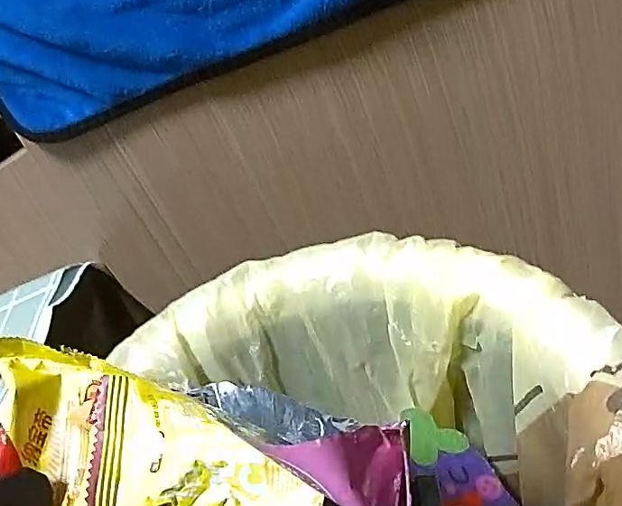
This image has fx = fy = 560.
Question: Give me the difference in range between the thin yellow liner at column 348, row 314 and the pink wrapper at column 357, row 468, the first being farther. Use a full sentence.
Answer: Depth-wise, the thin yellow liner at column 348, row 314 exceeds the pink wrapper at column 357, row 468 by 13.1 cm.

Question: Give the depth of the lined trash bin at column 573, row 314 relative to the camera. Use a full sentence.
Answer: The depth of the lined trash bin at column 573, row 314 is 16.5 cm.

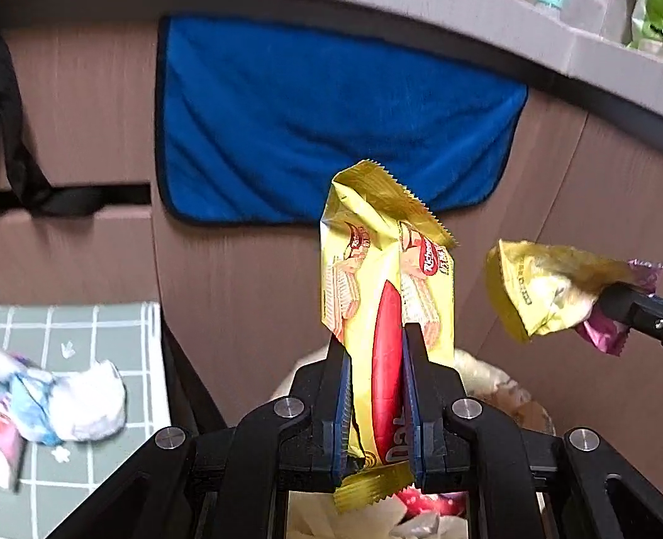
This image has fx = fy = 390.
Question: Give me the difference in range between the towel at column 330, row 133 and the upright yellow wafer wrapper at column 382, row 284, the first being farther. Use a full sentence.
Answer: Depth-wise, the towel at column 330, row 133 exceeds the upright yellow wafer wrapper at column 382, row 284 by 19.6 cm.

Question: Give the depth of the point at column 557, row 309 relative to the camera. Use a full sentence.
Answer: The depth of the point at column 557, row 309 is 16.1 cm.

